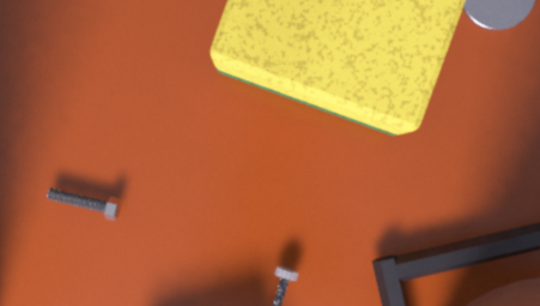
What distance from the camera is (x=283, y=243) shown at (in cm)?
20.2

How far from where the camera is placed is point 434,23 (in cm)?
18.0

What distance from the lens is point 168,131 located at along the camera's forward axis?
7.95 inches

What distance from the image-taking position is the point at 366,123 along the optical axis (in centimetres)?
19.4

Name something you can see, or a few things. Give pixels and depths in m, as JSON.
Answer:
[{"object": "sponge", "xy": [353, 1], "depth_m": 0.179}, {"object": "hex key", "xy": [460, 258], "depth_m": 0.195}, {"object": "bolt", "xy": [281, 289], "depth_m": 0.196}]

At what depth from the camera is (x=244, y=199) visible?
0.202 m

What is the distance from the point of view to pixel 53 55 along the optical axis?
20.2 centimetres

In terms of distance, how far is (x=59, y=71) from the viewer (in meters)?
0.202

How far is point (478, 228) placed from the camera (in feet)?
0.667
